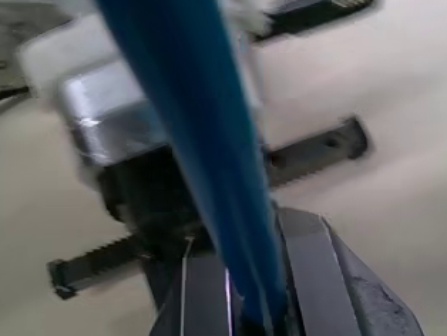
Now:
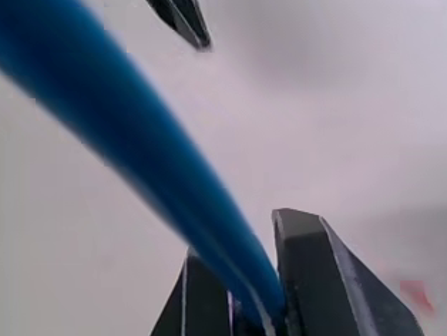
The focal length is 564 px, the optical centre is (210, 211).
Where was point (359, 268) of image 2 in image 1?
on the gripper
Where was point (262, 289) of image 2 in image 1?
on the gripper
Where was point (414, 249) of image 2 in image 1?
hidden
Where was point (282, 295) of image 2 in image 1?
on the gripper
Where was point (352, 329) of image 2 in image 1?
on the gripper
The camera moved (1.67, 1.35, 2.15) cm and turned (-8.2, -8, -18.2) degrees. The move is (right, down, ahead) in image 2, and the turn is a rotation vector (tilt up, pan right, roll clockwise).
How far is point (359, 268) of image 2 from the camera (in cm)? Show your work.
In image 1: it moves with the camera, so can't triangulate
Depth by eye ≈ 7.5 cm
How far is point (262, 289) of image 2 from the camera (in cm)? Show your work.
In image 1: it moves with the camera, so can't triangulate
Depth by eye ≈ 6.5 cm
